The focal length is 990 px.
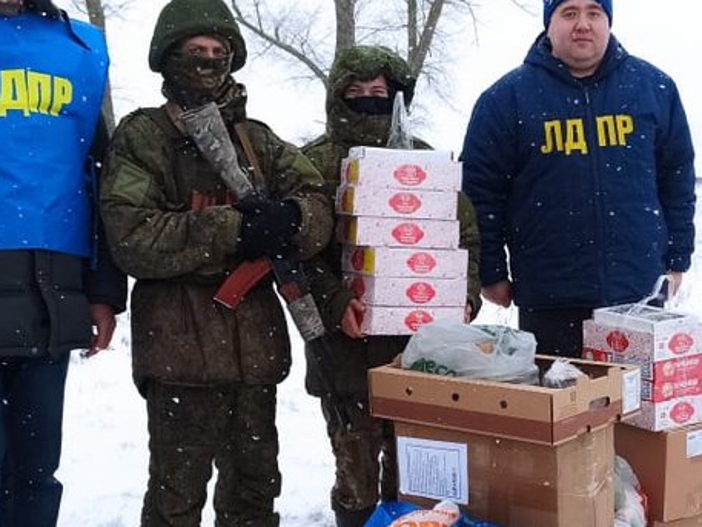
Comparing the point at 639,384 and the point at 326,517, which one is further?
the point at 326,517

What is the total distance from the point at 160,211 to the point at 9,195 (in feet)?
1.41

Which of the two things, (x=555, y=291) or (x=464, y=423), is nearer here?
(x=464, y=423)

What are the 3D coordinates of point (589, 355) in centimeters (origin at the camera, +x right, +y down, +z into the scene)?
(91, 35, 375)

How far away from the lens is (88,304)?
10.3 feet

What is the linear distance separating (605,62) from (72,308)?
226 centimetres

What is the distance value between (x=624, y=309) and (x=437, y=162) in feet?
3.18

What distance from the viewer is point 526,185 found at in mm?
3984

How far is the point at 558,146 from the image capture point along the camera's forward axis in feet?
12.7

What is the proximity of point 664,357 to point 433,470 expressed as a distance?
97 cm

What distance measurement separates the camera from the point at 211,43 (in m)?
3.18

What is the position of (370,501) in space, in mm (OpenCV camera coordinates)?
(73, 864, 3571)

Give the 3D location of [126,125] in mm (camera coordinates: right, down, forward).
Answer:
(-695, -428, 3142)

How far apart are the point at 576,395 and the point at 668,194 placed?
1.54 metres

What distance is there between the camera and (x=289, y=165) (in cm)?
332

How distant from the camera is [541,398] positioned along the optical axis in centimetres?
287

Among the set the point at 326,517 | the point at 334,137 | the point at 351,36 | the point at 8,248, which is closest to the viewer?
the point at 8,248

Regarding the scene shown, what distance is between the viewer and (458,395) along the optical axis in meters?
3.04

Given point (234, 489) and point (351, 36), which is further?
point (351, 36)

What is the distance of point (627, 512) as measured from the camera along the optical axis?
342cm

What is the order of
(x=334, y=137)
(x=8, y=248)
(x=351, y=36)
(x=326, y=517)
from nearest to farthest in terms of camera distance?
1. (x=8, y=248)
2. (x=334, y=137)
3. (x=326, y=517)
4. (x=351, y=36)

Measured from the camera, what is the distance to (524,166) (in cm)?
398

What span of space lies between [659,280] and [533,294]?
20.9 inches
